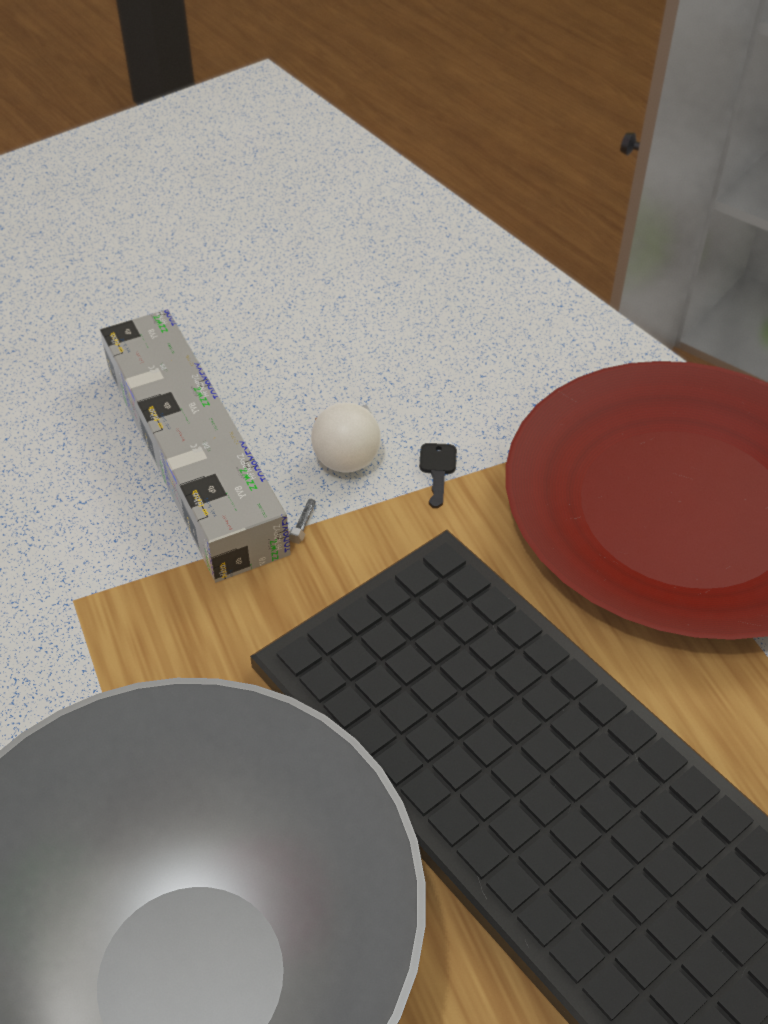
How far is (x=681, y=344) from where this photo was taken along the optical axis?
6.761 feet

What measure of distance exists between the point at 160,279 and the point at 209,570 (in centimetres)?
25.8

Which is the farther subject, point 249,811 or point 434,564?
point 434,564

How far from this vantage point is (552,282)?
80.0 cm

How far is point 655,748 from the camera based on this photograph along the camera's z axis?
54.6 centimetres

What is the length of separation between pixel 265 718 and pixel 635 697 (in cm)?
18.5

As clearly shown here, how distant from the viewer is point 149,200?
0.86 metres

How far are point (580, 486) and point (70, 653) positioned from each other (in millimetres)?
293

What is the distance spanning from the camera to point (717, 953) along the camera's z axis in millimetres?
484

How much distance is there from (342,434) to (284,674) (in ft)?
0.48

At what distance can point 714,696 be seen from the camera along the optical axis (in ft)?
1.92

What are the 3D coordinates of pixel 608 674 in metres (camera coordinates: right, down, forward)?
(0.110, 0.079, 0.577)

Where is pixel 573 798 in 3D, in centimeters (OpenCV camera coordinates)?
(8.5, 12.9, 53.0)

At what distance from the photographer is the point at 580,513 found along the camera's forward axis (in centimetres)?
65.7

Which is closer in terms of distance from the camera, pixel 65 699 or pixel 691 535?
pixel 65 699

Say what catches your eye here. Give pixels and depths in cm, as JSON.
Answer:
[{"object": "ball", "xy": [345, 437], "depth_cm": 65.4}, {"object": "plate", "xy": [652, 494], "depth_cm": 66.8}]

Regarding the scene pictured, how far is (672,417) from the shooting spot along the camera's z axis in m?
0.70

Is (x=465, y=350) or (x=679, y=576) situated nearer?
(x=679, y=576)
